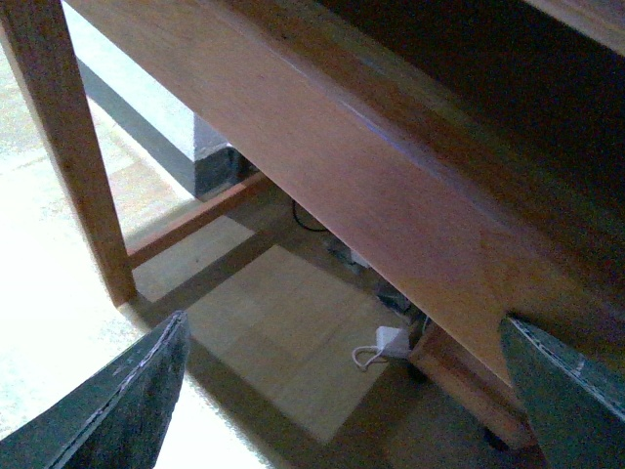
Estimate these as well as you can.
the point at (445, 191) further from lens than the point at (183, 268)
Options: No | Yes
No
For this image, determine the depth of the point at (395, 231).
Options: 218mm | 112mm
112mm
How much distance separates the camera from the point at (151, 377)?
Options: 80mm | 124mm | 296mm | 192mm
80mm
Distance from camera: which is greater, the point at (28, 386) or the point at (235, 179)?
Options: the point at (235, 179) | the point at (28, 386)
the point at (235, 179)
